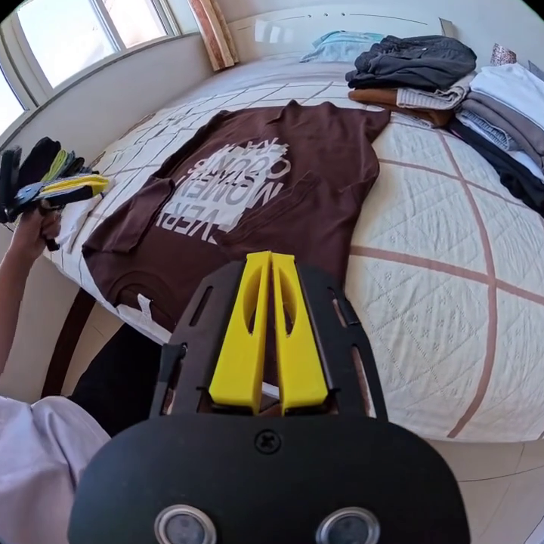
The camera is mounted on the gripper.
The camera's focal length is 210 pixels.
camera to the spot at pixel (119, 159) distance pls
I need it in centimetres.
approximately 58.1 cm

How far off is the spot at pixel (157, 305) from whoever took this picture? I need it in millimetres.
approximately 228 mm

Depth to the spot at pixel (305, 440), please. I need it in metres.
approximately 0.042 m

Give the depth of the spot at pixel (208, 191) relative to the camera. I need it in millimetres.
approximately 289 mm

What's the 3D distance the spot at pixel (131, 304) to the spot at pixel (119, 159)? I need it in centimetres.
approximately 65.0 cm

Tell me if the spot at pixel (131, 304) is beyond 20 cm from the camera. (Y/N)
Y

